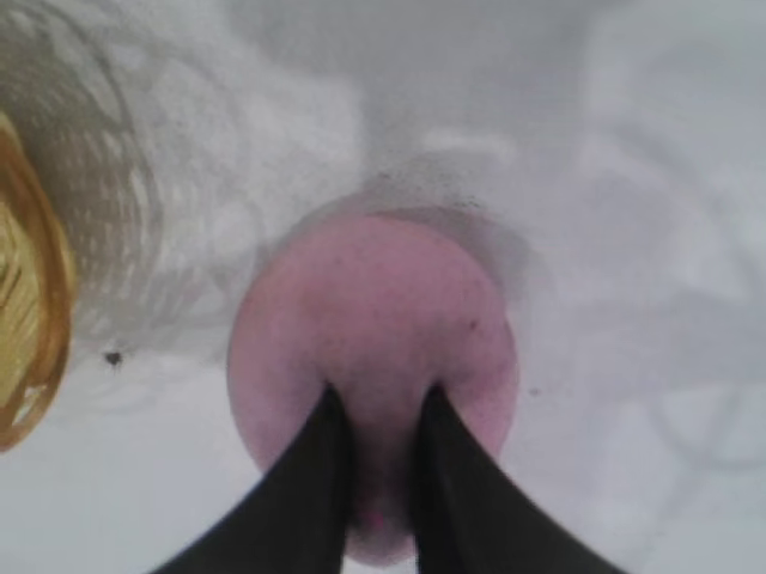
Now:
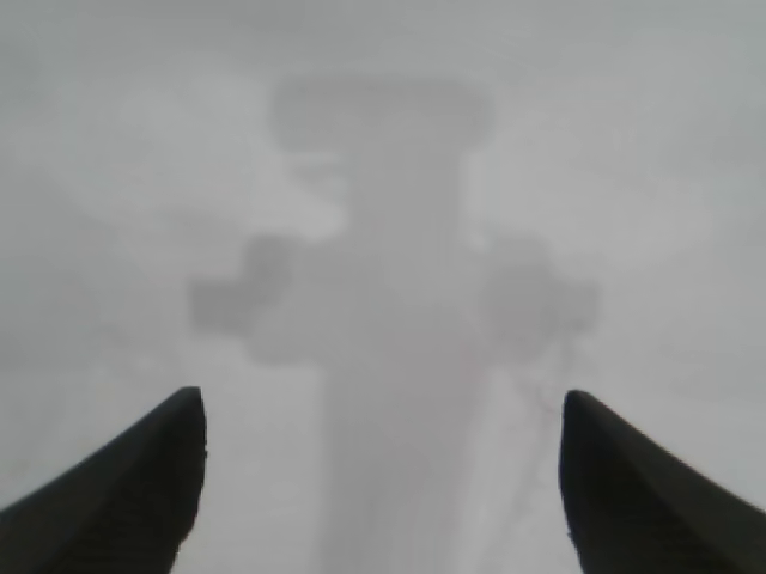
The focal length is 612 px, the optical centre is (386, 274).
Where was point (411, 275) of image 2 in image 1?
out of view
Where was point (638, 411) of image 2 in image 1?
out of view
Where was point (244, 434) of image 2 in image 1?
[739, 394]
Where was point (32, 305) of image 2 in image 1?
[476, 71]
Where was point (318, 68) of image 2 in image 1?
out of view
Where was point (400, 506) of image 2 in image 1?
out of view
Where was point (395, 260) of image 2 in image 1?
out of view
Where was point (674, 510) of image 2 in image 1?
on the gripper
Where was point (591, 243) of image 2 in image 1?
out of view
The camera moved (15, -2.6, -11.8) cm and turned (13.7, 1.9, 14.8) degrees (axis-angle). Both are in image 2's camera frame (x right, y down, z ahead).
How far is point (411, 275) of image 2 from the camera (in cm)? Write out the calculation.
Match in image 1: out of view, so can't triangulate
Depth by eye: about 26.7 cm
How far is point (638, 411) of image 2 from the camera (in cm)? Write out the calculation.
Match in image 1: out of view, so can't triangulate
Depth by eye: about 28.1 cm
